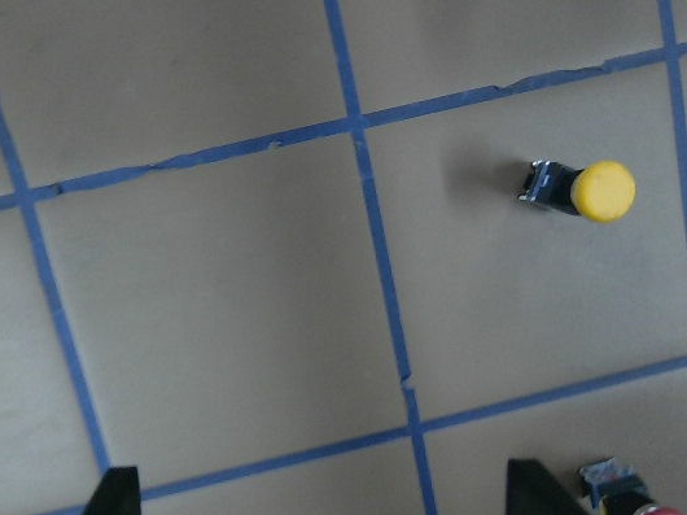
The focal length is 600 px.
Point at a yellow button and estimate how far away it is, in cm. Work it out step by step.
Location: (604, 187)
Endpoints: (572, 191), (634, 191)
Apparent span = 634 - 572 = 62 px
Physical span ≈ 3.7 cm
Distance from the camera = focal length · physical span / apparent span = 600 · 3.7 / 62 = 35.8 cm
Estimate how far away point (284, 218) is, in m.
0.434
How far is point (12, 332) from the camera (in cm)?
43.2
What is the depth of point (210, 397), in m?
0.452
